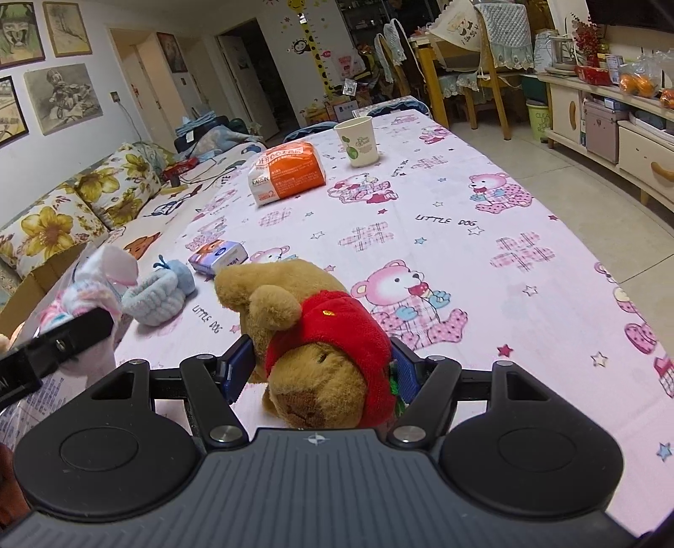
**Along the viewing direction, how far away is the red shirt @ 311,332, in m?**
0.104 m

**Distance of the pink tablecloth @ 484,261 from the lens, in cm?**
19.4 cm

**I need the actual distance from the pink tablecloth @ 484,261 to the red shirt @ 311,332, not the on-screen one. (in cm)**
14.9 cm

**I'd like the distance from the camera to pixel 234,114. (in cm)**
344.2 cm

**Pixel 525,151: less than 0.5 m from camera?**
No

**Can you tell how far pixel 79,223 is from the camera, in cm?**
87.7 cm

